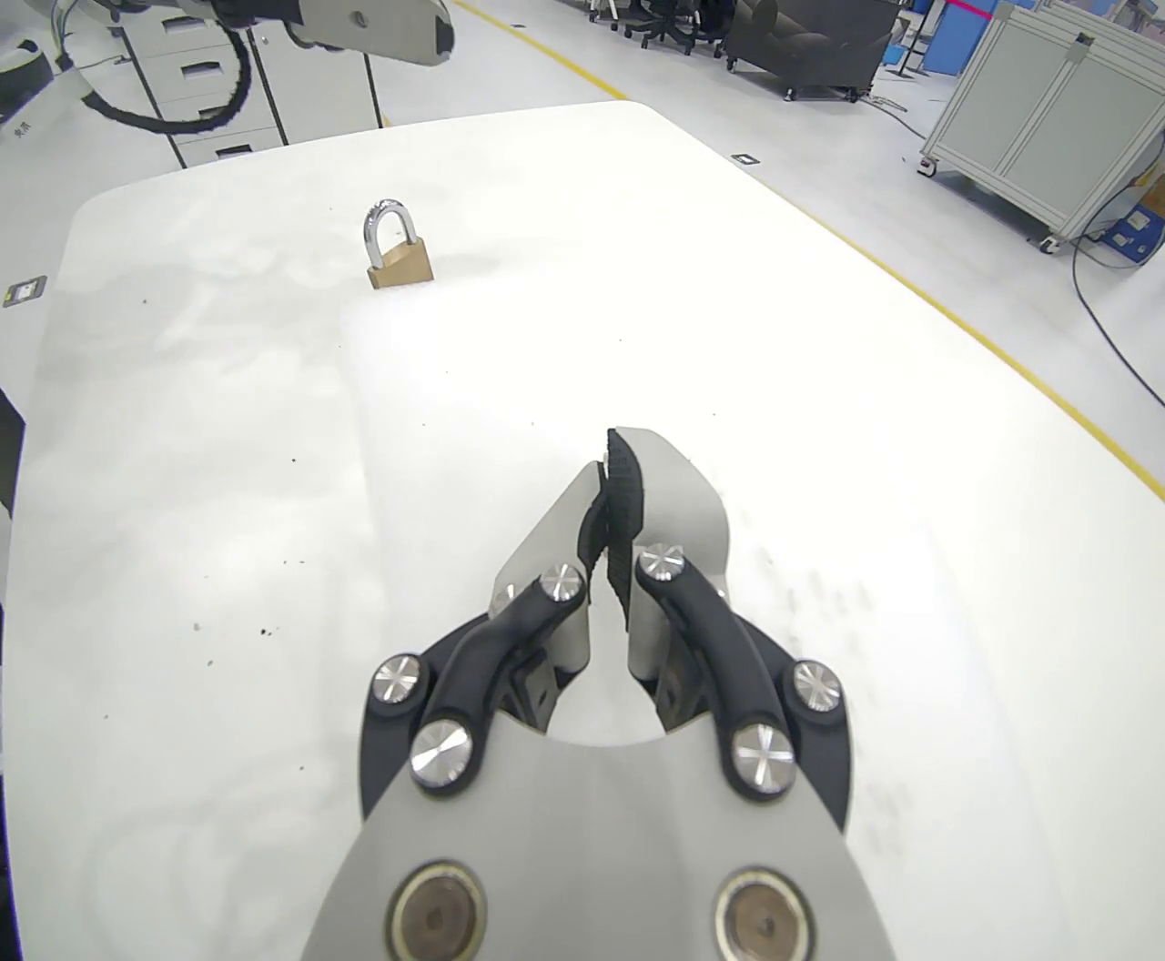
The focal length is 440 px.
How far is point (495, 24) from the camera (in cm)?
331.5
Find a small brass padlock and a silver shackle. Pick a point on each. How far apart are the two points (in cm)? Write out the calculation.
Small brass padlock: pixel (406, 265), depth ≈ 29.7 cm
Silver shackle: pixel (390, 208), depth ≈ 27.8 cm
Offset in the image plane ≈ 3.0 cm
Depth offset = 29.7 − 27.8 = 1.9 cm
Distance = √(offset in the image plane² + depth offset²) = √(3.0² + 1.9²) = 3.6 cm
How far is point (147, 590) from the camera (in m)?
0.182
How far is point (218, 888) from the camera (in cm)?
12.5
